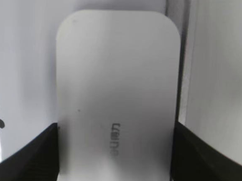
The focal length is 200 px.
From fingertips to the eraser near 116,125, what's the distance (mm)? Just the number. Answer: 15
